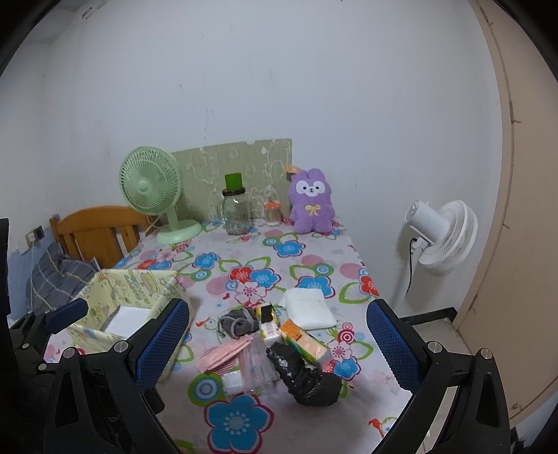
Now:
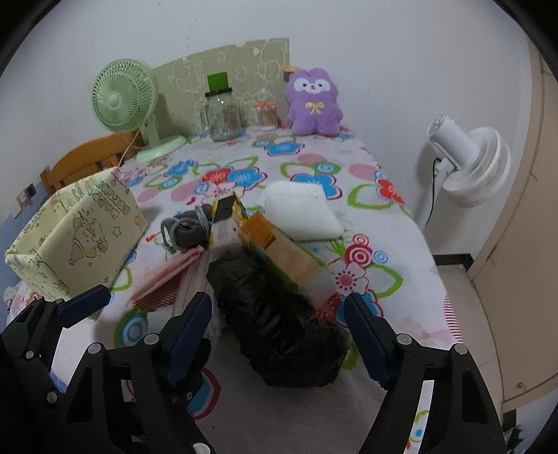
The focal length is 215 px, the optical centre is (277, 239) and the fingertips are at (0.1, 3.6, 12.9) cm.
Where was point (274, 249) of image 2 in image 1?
[302, 341]
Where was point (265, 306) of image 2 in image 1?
[300, 369]
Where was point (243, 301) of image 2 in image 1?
[290, 367]
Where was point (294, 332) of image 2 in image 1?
[315, 379]
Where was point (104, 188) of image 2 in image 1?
[172, 289]
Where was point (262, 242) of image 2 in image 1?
[294, 337]
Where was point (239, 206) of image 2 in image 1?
[274, 311]
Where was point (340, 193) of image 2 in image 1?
[334, 292]
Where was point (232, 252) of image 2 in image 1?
[278, 342]
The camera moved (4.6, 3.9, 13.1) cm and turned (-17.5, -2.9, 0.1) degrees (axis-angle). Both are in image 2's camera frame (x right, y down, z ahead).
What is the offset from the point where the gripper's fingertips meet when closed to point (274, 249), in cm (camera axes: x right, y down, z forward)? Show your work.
Same point in image 1: (302, 341)
Lens distortion: too large to triangulate
Depth ≈ 13.5 cm
Right of the camera = (x − centre x) × depth / focal length = (274 − 277) × 13.5 / 215 = -0.2 cm
Down from the camera = (y − centre y) × depth / focal length = (249 − 239) × 13.5 / 215 = 0.6 cm
Offset = (right, down, depth) − fingertips = (-0.2, 0.6, 13.5) − (0.1, 3.6, 12.9) = (-0.3, -3.0, 0.6) cm
Between the fingers? no
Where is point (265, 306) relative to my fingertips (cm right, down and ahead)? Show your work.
Same point in image 1: (300, 369)
Lens distortion: too large to triangulate
Depth ≈ 12.0 cm
Right of the camera ≈ -0.7 cm
Down from the camera ≈ 3.9 cm
Offset = (right, down, depth) − fingertips = (-0.7, 3.9, 12.0) − (0.1, 3.6, 12.9) = (-0.8, 0.3, -0.9) cm
Between the fingers? yes
